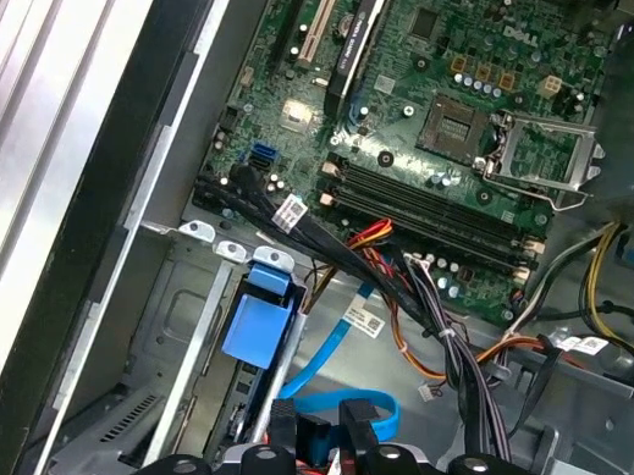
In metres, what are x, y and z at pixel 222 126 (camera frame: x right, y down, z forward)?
(-0.066, -0.078, 0.335)

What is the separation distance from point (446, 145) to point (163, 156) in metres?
0.225

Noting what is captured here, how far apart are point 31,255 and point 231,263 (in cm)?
23.4

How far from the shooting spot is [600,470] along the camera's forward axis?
8.71 inches

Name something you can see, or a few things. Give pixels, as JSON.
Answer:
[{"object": "small blue connector", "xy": [315, 435]}]

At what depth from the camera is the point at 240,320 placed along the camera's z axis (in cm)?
20.1

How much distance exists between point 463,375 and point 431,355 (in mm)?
79

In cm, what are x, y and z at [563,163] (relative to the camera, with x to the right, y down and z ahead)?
(17.7, -5.3, 35.6)

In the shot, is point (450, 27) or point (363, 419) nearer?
point (363, 419)

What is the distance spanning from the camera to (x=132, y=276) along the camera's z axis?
28.6cm

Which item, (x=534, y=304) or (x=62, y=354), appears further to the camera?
(x=534, y=304)

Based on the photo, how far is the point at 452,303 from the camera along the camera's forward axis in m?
0.349

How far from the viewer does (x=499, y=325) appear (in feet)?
1.148

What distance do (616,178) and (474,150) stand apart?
0.089 meters

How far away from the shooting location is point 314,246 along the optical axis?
0.275 m

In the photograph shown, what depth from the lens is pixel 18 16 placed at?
361 millimetres

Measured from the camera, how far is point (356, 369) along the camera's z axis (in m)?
0.359
